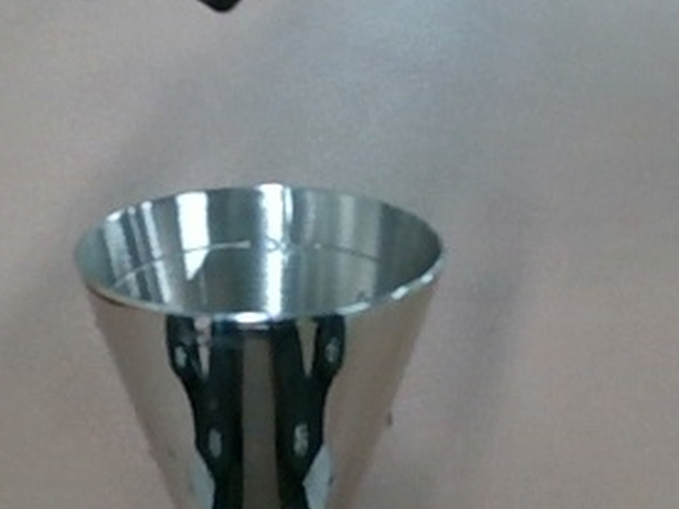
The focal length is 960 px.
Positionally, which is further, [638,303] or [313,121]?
[313,121]

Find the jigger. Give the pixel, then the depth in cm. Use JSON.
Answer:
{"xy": [254, 370], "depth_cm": 10.4}

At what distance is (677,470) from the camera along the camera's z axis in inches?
11.12

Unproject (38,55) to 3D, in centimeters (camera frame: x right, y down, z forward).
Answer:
(-11.4, -7.5, 35.7)

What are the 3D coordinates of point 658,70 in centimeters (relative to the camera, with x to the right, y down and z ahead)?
(16.6, -9.7, 49.7)

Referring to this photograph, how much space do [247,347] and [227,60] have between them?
1.000 feet

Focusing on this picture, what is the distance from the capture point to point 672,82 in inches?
19.33

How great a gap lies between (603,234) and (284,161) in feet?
0.41

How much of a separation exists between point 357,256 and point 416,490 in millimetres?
127

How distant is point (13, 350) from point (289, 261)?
133 millimetres

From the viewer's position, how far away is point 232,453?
111 mm

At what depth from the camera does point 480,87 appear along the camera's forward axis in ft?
1.41

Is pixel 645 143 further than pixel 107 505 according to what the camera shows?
Yes

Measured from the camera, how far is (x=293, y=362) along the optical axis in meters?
0.10

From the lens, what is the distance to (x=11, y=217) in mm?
288

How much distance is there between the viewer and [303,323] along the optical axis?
10.2cm

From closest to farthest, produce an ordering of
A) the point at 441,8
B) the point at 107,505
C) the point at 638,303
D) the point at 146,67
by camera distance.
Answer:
the point at 107,505
the point at 638,303
the point at 146,67
the point at 441,8

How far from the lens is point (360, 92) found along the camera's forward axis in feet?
1.31
